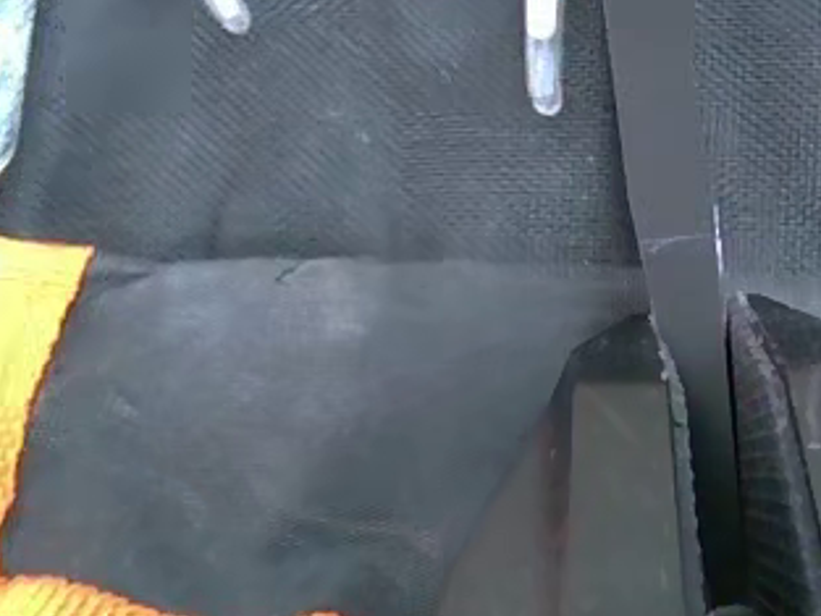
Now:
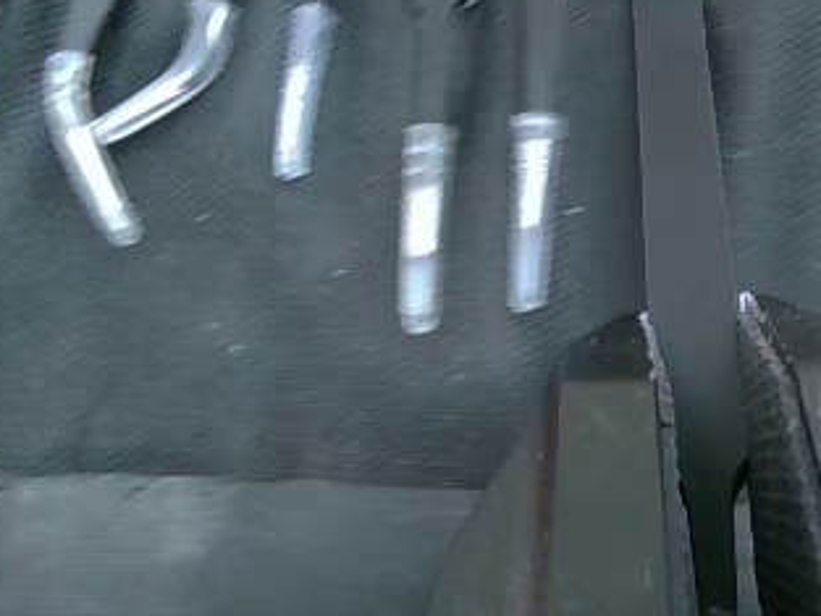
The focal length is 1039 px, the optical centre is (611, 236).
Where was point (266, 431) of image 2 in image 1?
[399, 214]
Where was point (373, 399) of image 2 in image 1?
[505, 182]
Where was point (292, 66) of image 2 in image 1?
out of view
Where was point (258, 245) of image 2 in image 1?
[377, 30]
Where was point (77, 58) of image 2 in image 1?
out of view
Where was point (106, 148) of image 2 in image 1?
out of view
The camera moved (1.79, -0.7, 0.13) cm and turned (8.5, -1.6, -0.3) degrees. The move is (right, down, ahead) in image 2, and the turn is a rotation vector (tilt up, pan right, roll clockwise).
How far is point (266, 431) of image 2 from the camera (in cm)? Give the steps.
In image 1: (399, 214)
Lens distortion: small
With the camera's turn undone = (399, 214) rotated by (-8.5, 1.6, 0.3) degrees = (427, 368)
Parallax in x = 427 - 266 = 161 px
Pixels from centre = 427 - 611 = -184 px
Depth = (focal length * move right - pixels from centre * move ahead) / parallax = (1039 * 1.79 - (-184) * 0.13) / 161 = (1859.81 - (-23.92)) / 161 = 1883.73 / 161 = 11.7 cm
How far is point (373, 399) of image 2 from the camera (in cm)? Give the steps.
In image 1: (505, 182)
Lens distortion: small
With the camera's turn undone = (505, 182) rotated by (-8.5, 1.6, 0.3) degrees = (534, 336)
Parallax in x = 534 - 373 = 161 px
Pixels from centre = 534 - 611 = -77 px
Depth = (focal length * move right - pixels from centre * move ahead) / parallax = (1039 * 1.79 - (-77) * 0.13) / 161 = (1859.81 - (-10.01)) / 161 = 1869.82 / 161 = 11.6 cm
